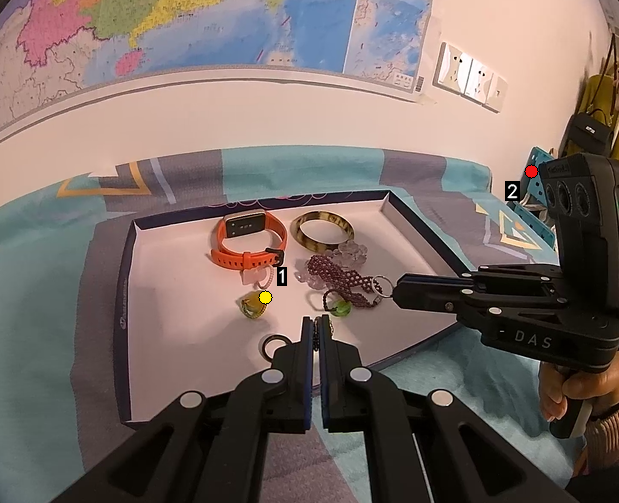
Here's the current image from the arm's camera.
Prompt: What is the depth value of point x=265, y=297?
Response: 19.5 cm

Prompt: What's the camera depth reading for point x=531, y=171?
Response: 63.6 cm

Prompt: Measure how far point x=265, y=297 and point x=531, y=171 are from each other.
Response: 96.8 cm

